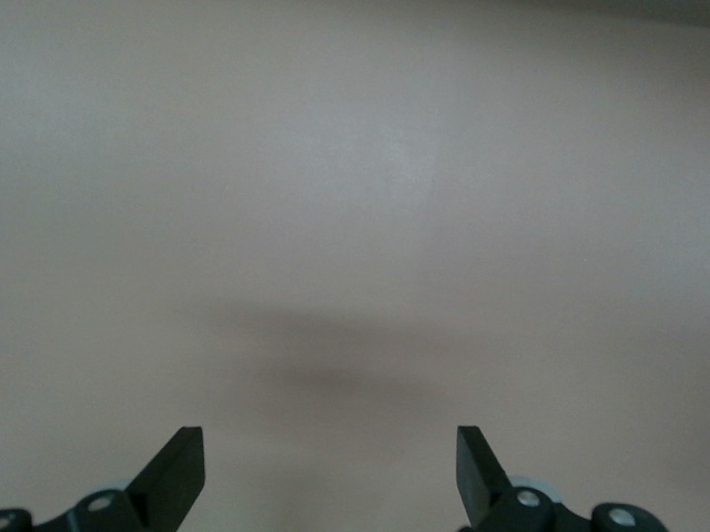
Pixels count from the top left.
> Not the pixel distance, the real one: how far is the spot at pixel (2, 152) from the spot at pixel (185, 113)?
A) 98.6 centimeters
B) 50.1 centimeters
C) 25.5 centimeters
C) 25.5 centimeters
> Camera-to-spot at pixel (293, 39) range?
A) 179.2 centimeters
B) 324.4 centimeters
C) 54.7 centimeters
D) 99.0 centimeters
C) 54.7 centimeters
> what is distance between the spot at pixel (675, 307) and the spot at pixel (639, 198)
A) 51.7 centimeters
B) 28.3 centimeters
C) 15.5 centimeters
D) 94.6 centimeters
C) 15.5 centimeters
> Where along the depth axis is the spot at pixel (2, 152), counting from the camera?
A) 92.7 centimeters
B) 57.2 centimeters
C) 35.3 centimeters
B) 57.2 centimeters
